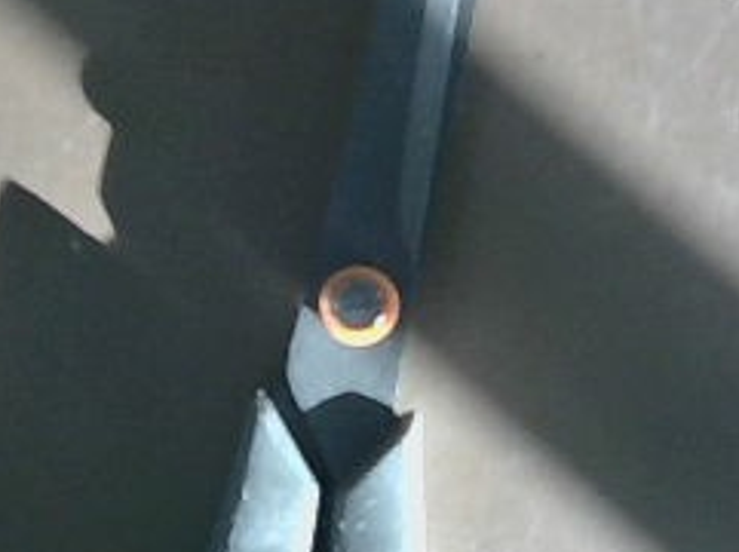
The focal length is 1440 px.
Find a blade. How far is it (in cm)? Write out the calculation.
Pixel: (378, 213)
Endpoints: (375, 26), (465, 45)
Size in pixels = √((465 − 375)² + (45 − 26)²) = 92 px
Actual size ≈ 1.2 cm
Distance = focal length × actual size / size in pixels = 1440 × 1.2 / 92 = 18.8 cm
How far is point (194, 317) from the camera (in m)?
0.196
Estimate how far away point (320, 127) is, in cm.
19.0
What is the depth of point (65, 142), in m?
0.193
